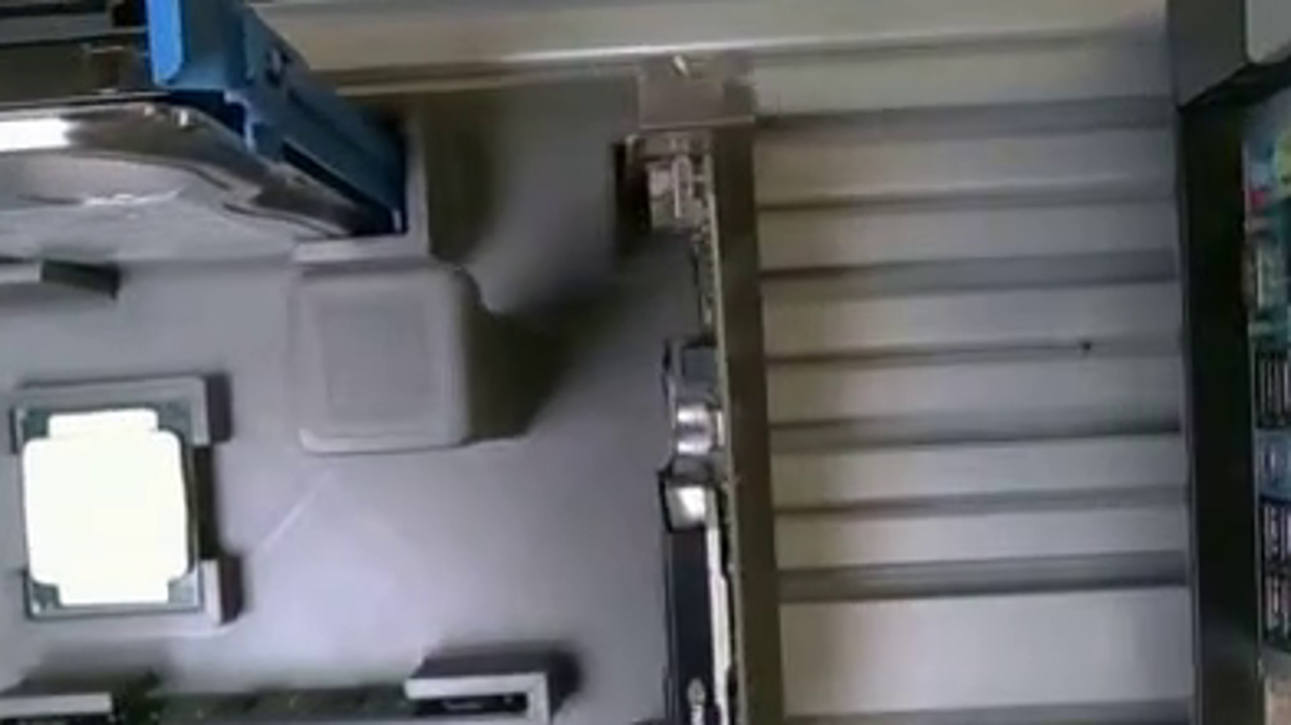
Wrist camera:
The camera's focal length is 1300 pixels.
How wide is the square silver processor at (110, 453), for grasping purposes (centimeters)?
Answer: 4.6
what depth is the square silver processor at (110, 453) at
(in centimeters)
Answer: 32.8
